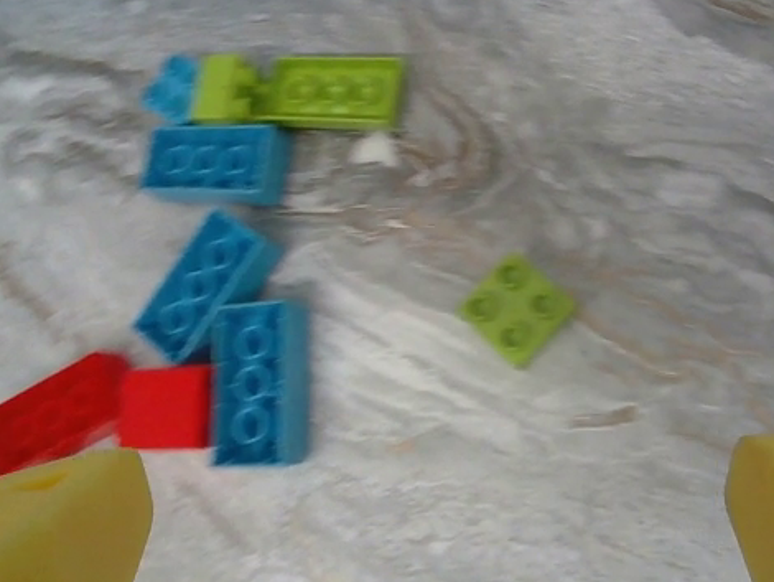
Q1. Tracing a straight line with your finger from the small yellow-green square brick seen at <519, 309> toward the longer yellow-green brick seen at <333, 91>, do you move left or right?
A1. left

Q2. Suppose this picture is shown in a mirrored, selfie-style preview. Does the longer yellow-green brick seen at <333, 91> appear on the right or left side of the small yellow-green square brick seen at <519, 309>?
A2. right

